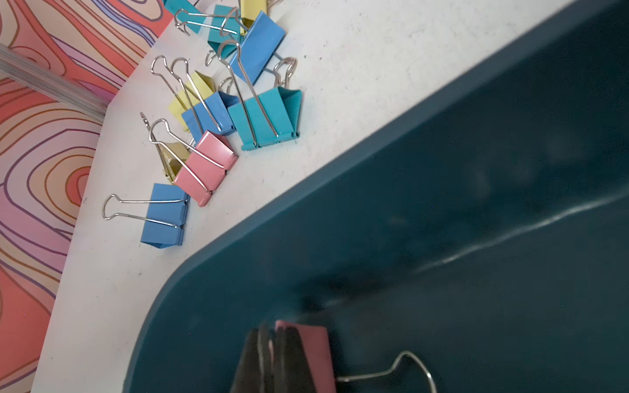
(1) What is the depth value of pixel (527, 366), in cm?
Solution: 10.2 centimeters
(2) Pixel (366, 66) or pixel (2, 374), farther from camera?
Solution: pixel (2, 374)
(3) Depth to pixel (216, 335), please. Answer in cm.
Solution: 14.0 centimeters
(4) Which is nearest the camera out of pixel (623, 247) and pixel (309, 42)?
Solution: pixel (623, 247)
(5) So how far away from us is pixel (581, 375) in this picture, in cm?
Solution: 9.5 centimeters
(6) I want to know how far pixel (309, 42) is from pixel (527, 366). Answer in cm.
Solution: 21.0 centimeters
